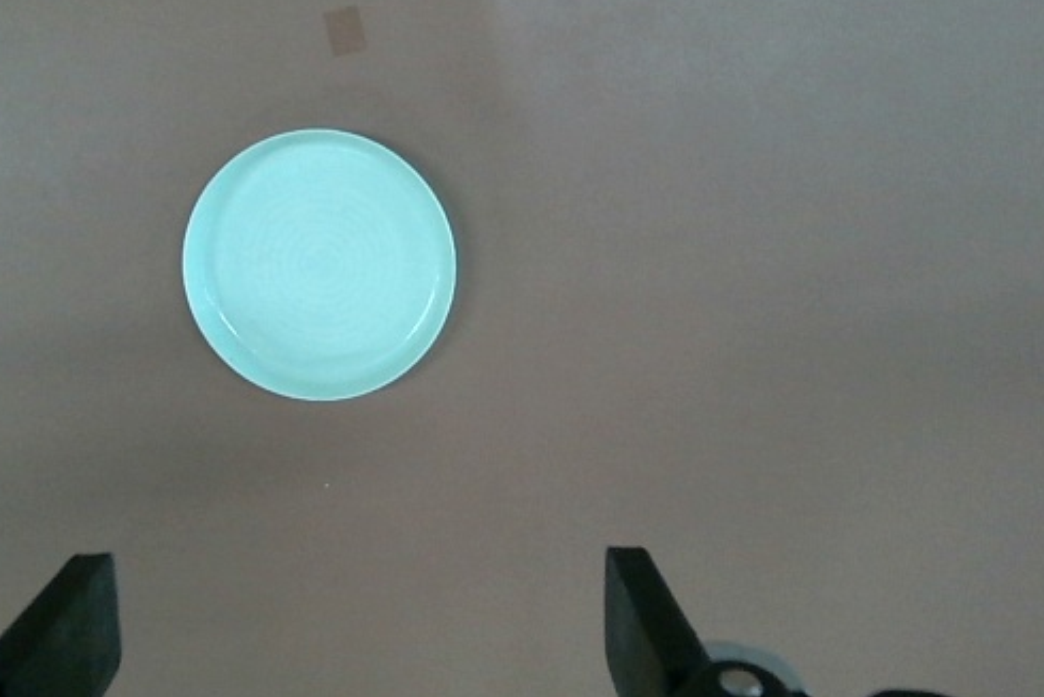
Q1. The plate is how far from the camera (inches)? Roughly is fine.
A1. Around 22 inches.

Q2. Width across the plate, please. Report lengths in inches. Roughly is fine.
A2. I'd estimate 7 inches.

